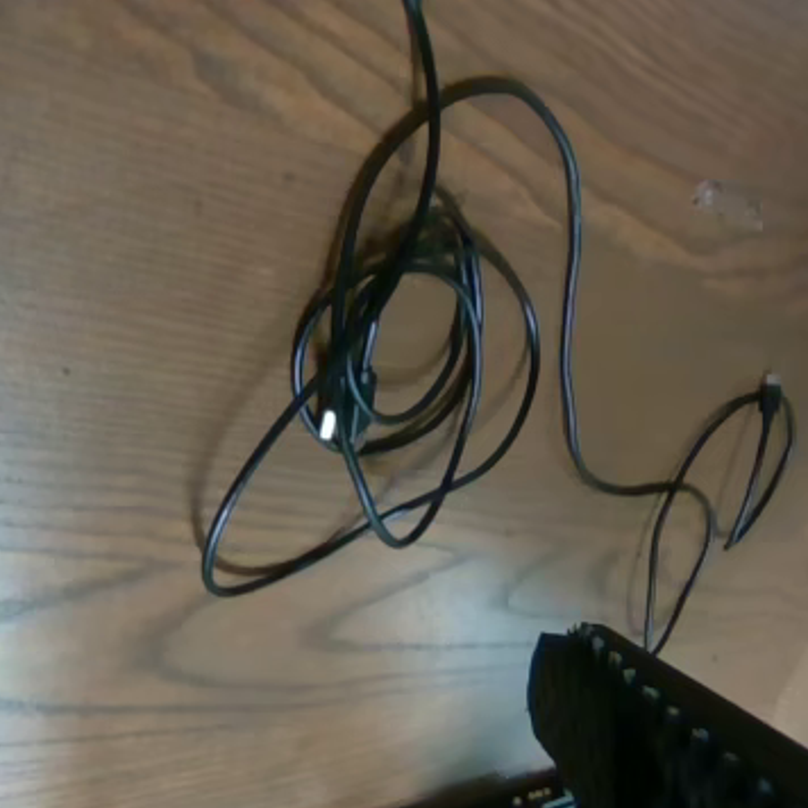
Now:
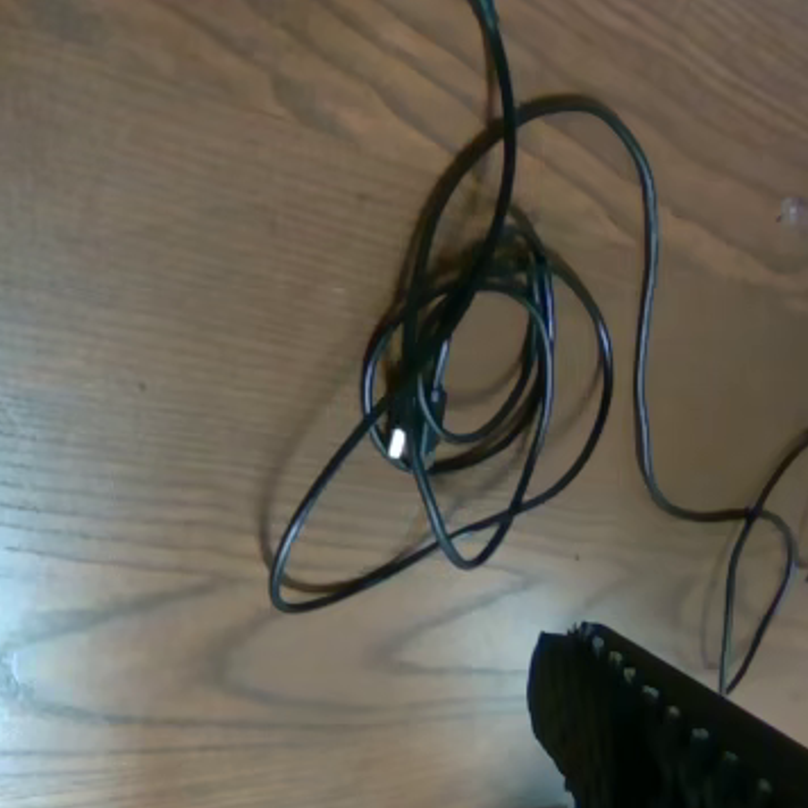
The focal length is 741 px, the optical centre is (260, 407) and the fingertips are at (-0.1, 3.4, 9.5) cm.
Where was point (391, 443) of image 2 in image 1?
[322, 425]
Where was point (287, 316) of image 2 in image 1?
[215, 298]
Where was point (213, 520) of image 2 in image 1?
[143, 505]
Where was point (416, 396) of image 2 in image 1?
[346, 377]
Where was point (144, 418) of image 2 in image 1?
[69, 403]
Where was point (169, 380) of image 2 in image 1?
[94, 364]
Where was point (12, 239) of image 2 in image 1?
out of view
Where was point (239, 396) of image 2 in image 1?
[167, 379]
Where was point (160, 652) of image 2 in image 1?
[93, 639]
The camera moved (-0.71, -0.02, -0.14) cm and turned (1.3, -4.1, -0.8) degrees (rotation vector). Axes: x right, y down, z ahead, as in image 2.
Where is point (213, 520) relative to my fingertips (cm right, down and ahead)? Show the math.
Same point in image 1: (143, 505)
Lens distortion: small
Corrected for the turn = (143, 505) rotated by (-1.3, 4.1, 0.8) degrees = (195, 520)
Disparity in x = 195 − 213 = -18 px
Pixels from centre = 195 − 260 = -65 px
Depth = (focal length × move right − pixels from centre × move ahead) / disparity = (741 × (-0.71) − (-65) × (-0.14)) / (-18) = (-526.11 − 9.1) / (-18) = -535.21 / (-18) = 29.7 cm
Right of the camera = (x − centre x) × depth / focal length = (213 − 260) × 29.7 / 741 = -1.9 cm
Down from the camera = (y − centre y) × depth / focal length = (520 − 407) × 29.7 / 741 = 4.5 cm
From the fingertips = (right, down, depth) − fingertips = (-1.9, 4.5, 29.7) − (-0.1, 3.4, 9.5) = (-1.8, 1.1, 20.2) cm
Between the fingers? no
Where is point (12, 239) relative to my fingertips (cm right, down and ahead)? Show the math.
Same point in image 1: out of view, so can't triangulate
Depth ≈ 22.7 cm
Right of the camera = (x − centre x) × depth / focal length = (12 − 260) × 22.7 / 741 = -7.6 cm
Down from the camera = (y − centre y) × depth / focal length = (239 − 407) × 22.7 / 741 = -5.1 cm
From the fingertips = (right, down, depth) − fingertips = (-7.6, -5.1, 22.7) − (-0.1, 3.4, 9.5) = (-7.5, -8.5, 13.2) cm
Between the fingers? no
